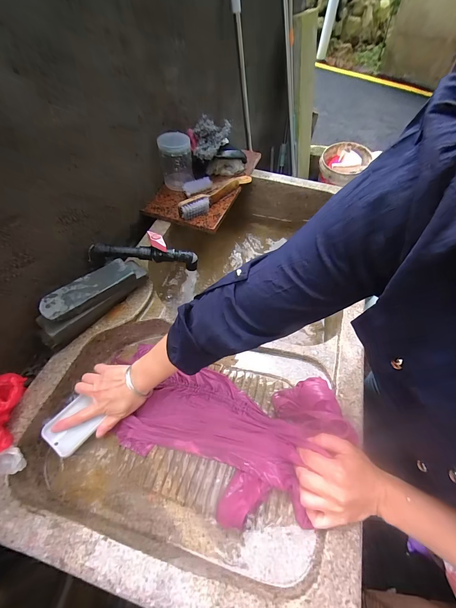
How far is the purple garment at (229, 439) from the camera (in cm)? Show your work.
Edge pixels: (121, 421), (356, 442)
Physical size parallel to the image plane ≈ 38.7 cm
Size in the image = √((356 - 121)² + (442 - 421)²) = 236 px
Focal length ≈ 260 px
Depth = focal length × physical size / size in the image = 260 × 38.7 / 236 = 42.6 cm
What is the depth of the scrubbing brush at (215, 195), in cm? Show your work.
Edge pixels: (178, 214), (251, 180)
Physical size parallel to the image plane ≈ 21.6 cm
Size in the image = √((251 - 178)² + (214 - 180)²) = 81 px
Depth = focal length × physical size / size in the image = 260 × 21.6 / 81 = 69.3 cm
